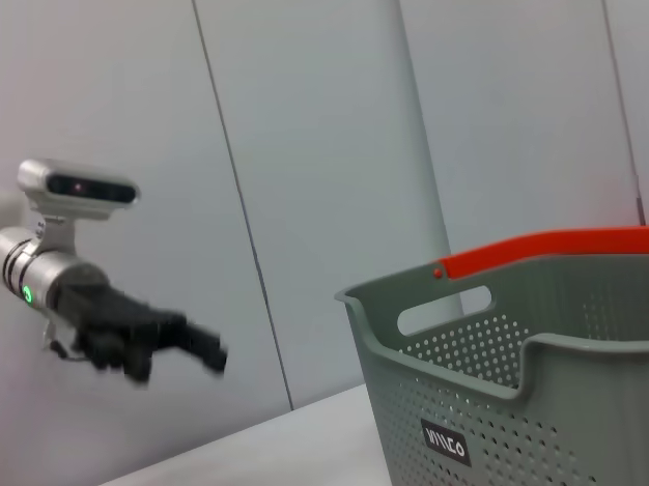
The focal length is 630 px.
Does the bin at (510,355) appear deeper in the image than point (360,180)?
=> No.
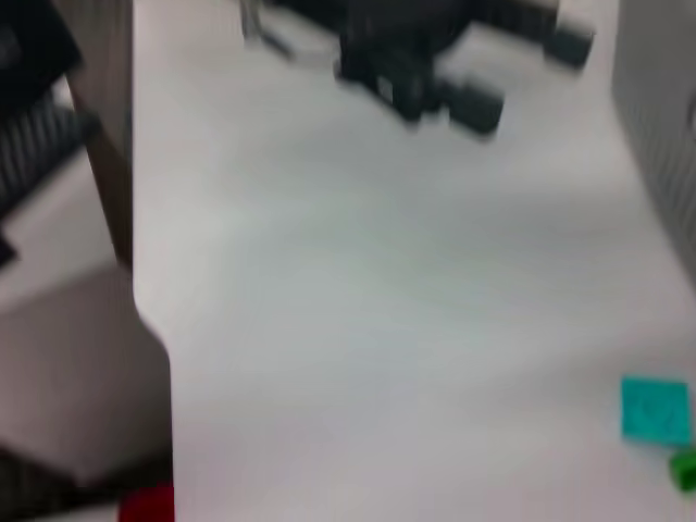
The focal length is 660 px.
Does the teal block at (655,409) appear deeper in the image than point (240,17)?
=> No.
